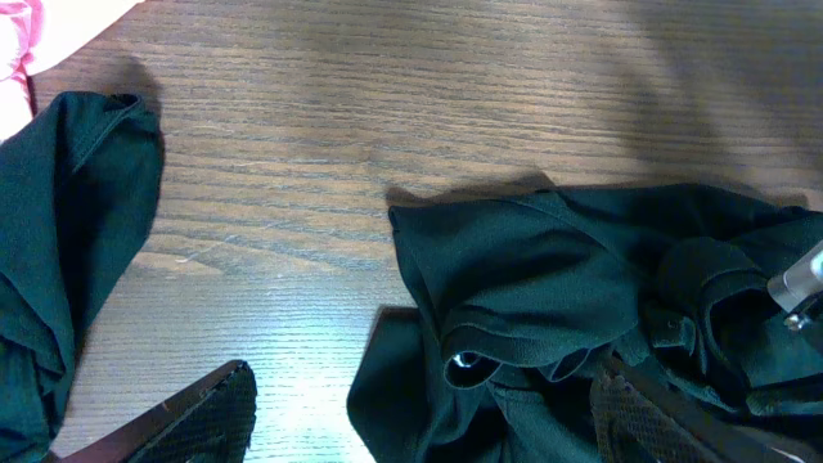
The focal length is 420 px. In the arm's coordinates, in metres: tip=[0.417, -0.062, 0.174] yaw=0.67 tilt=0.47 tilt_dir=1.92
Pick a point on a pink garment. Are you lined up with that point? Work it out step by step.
Pink garment: pixel (46, 26)
Spot straight below the gripper: (368, 280)
Offset right in the picture ≈ -0.183 m
Offset up in the picture ≈ 0.145 m
Picture right, in the arm's axes = (cos(yaw), sin(yaw)) = (cos(0.67), sin(0.67)) = (0.784, 0.621)
Picture up, in the arm's axes = (-sin(yaw), cos(yaw)) = (-0.621, 0.784)
Move = offset right × picture right + offset up × picture up = -0.183 × (0.784, 0.621) + 0.145 × (-0.621, 0.784) = (-0.234, 0.000) m
Goal = tip + move = (0.417, -0.062) + (-0.234, 0.000) = (0.183, -0.062) m
Length of the move = √((-0.234)² + 0.000²) = 0.234 m
Lined up (within 0.02 m)? 0.234 ≥ 0.02, so no
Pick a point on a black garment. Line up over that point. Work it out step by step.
Black garment: pixel (81, 161)
Spot straight below the gripper: (368, 280)
Offset right in the picture ≈ -0.144 m
Offset up in the picture ≈ 0.065 m
Picture right, in the arm's axes = (cos(yaw), sin(yaw)) = (cos(0.67), sin(0.67)) = (0.784, 0.621)
Picture up, in the arm's axes = (-sin(yaw), cos(yaw)) = (-0.621, 0.784)
Move = offset right × picture right + offset up × picture up = -0.144 × (0.784, 0.621) + 0.065 × (-0.621, 0.784) = (-0.153, -0.038) m
Goal = tip + move = (0.417, -0.062) + (-0.153, -0.038) = (0.264, -0.100) m
Length of the move = √((-0.153)² + (-0.038)²) = 0.158 m
Lined up before the move (within 0.02 m)? 0.158 ≥ 0.02, so no
